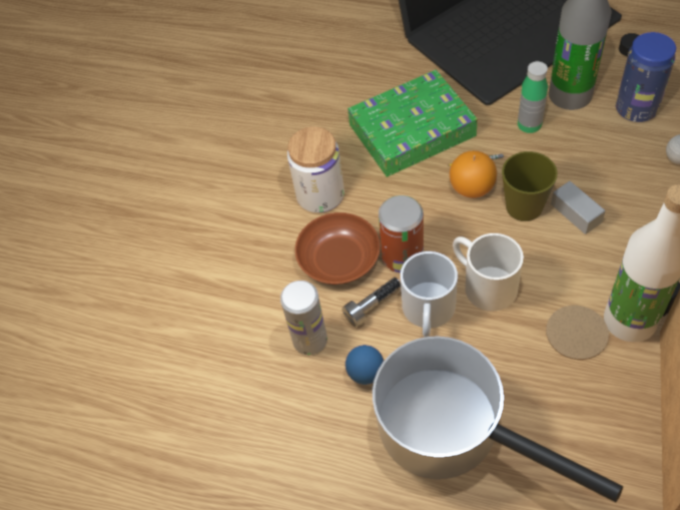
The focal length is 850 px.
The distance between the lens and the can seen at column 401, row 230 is 1.23 m.
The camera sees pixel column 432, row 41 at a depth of 1.59 m.
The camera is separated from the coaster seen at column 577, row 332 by 1.24 m.
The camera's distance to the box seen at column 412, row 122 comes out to 1.44 m.
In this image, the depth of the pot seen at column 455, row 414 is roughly 1.19 m.
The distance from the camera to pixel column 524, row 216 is 1.35 m.
